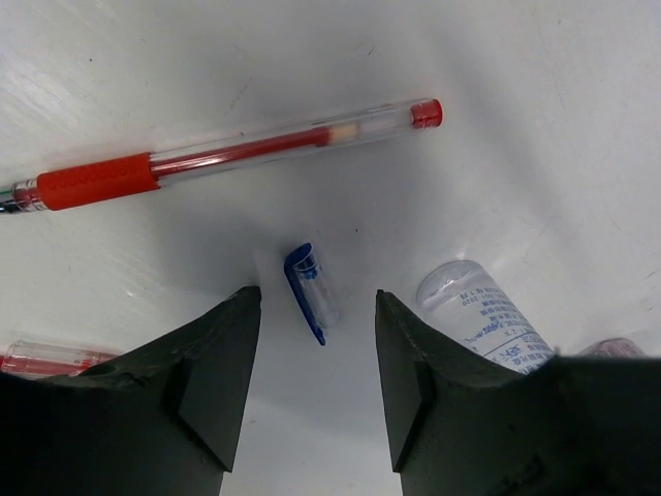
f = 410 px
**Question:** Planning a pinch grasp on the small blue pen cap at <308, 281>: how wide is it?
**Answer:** 1.3 cm

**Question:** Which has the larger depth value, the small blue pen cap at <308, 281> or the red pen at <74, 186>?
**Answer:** the small blue pen cap

